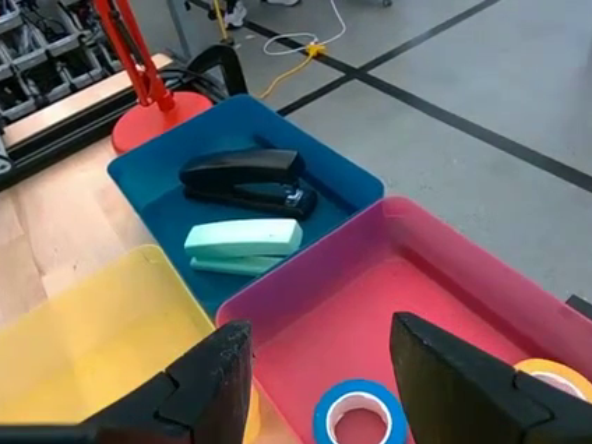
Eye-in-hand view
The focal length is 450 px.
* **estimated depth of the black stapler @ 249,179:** 0.461 m.
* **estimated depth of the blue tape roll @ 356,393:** 0.313 m.
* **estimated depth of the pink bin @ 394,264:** 0.406 m.
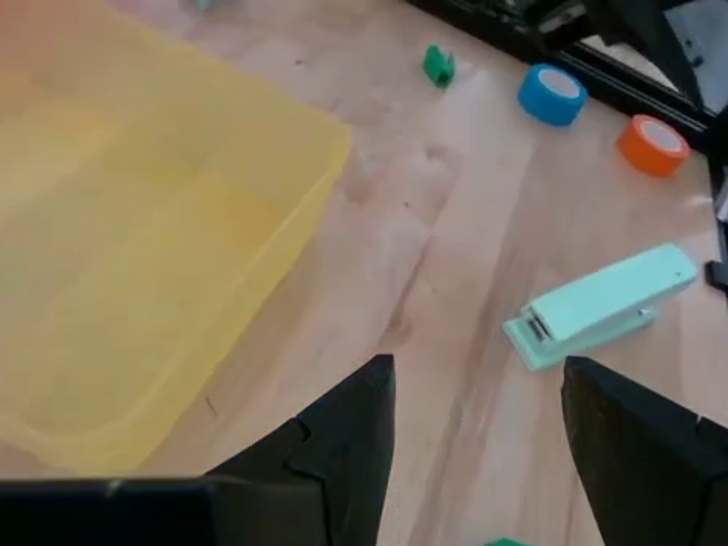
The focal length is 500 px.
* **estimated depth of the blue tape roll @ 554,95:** 0.447 m.
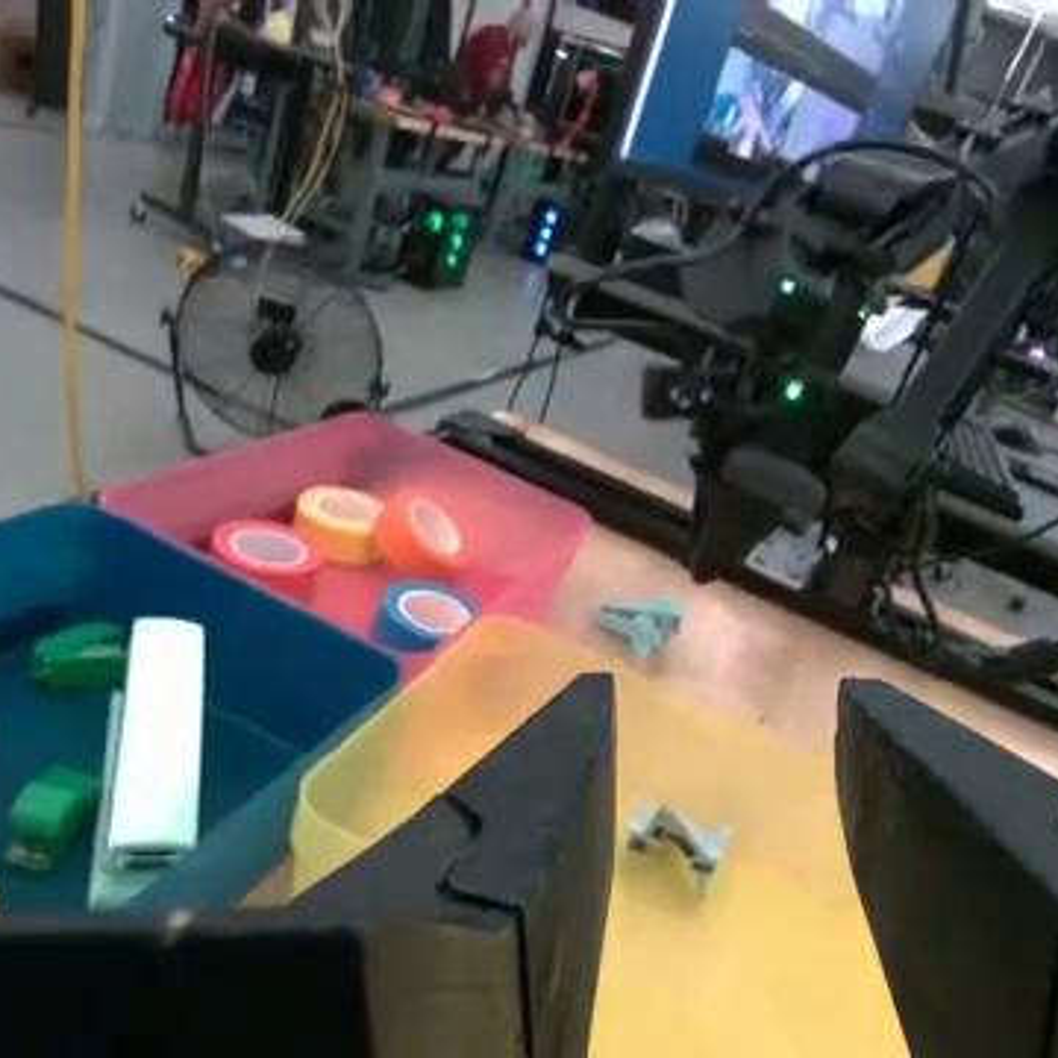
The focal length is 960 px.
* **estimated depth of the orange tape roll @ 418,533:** 0.595 m.
